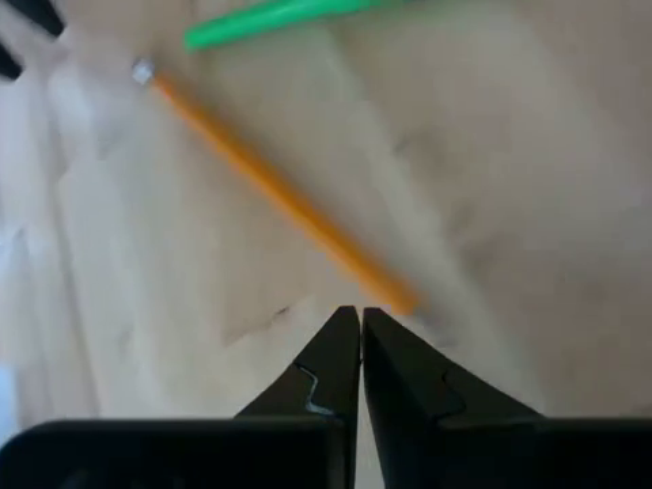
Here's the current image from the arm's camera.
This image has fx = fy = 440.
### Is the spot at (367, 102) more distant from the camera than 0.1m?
Yes

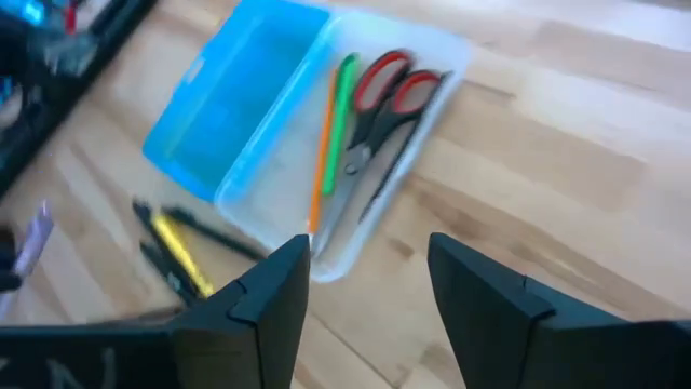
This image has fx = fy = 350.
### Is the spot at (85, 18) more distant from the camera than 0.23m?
Yes

